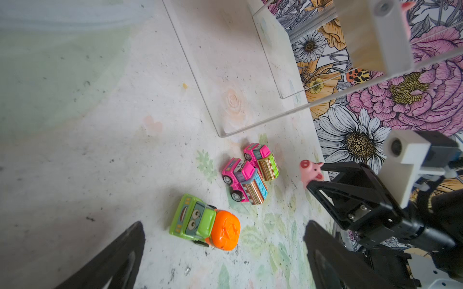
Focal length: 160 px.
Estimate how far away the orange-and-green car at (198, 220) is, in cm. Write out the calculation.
True size ~ 5.4 cm
Edge pixels: (175, 212), (238, 236)
Apparent size = sqrt((238 - 175)**2 + (236 - 212)**2) = 67 px
Depth = focal length * true size / apparent size = 160 * 5.4 / 67 = 12.9 cm
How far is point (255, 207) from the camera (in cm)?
22.3
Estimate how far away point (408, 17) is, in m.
0.55
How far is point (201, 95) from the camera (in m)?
0.19
